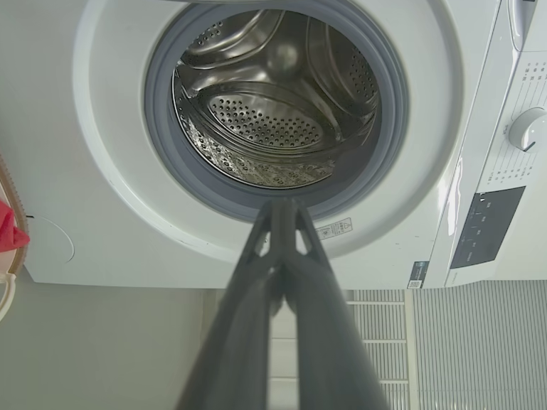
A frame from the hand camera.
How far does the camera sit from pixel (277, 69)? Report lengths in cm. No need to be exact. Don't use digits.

Seventy-nine centimetres

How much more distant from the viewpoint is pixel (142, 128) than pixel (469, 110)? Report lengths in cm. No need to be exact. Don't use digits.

Six centimetres

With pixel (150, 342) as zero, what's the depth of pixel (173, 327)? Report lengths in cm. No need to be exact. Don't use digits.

Twenty-one centimetres

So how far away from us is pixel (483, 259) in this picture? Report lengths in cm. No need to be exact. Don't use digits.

Fifty-eight centimetres

